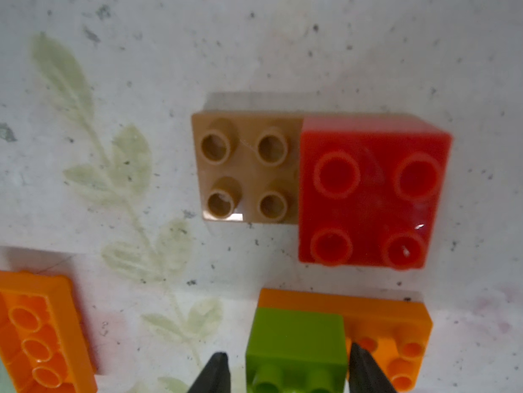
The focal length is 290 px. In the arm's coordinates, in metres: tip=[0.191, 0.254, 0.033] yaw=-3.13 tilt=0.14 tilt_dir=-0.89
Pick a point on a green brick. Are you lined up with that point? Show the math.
Green brick: pixel (297, 350)
Going straight down, the gripper lands at: (288, 367)
Gap right in the picture ≈ 0.002 m
Gap up in the picture ≈ 0.009 m
Picture right, in the arm's axes = (cos(yaw), sin(yaw)) = (cos(-3.13), sin(-3.13)) = (-1.000, -0.012)
Picture up, in the arm's axes = (-sin(yaw), cos(yaw)) = (0.012, -1.000)
Move = gap right × picture right + gap up × picture up = 0.002 × (-1.000, -0.012) + 0.009 × (0.012, -1.000) = (-0.002, -0.009) m
Target = tip + move = (0.191, 0.254) + (-0.002, -0.009) = (0.189, 0.245) m
Distance to move = √((-0.002)² + (-0.009)²) = 0.009 m
Lined up (within 0.02 m)? 0.009 < 0.02, so yes
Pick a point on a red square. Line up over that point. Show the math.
Red square: pixel (371, 161)
Going straight down, the gripper lands at: (288, 367)
Gap right in the picture ≈ 0.018 m
Gap up in the picture ≈ 0.068 m
Picture right, in the arm's axes = (cos(yaw), sin(yaw)) = (cos(-3.13), sin(-3.13)) = (-1.000, -0.012)
Picture up, in the arm's axes = (-sin(yaw), cos(yaw)) = (0.012, -1.000)
Move = gap right × picture right + gap up × picture up = 0.018 × (-1.000, -0.012) + 0.068 × (0.012, -1.000) = (-0.017, -0.068) m
Target = tip + move = (0.191, 0.254) + (-0.017, -0.068) = (0.174, 0.186) m
Distance to move = √((-0.017)² + (-0.068)²) = 0.070 m
Lined up to begin with (within 0.02 m)? 0.070 ≥ 0.02, so no
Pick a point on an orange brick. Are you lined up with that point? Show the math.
Orange brick: pixel (26, 302)
Going straight down, the gripper lands at: (288, 367)
Gap right in the picture ≈ -0.104 m
Gap up in the picture ≈ 0.008 m
Picture right, in the arm's axes = (cos(yaw), sin(yaw)) = (cos(-3.13), sin(-3.13)) = (-1.000, -0.012)
Picture up, in the arm's axes = (-sin(yaw), cos(yaw)) = (0.012, -1.000)
Move = gap right × picture right + gap up × picture up = -0.104 × (-1.000, -0.012) + 0.008 × (0.012, -1.000) = (0.104, -0.007) m
Target = tip + move = (0.191, 0.254) + (0.104, -0.007) = (0.295, 0.247) m
Distance to move = √(0.104² + (-0.007)²) = 0.104 m
Lined up (within 0.02 m)? 0.104 ≥ 0.02, so no
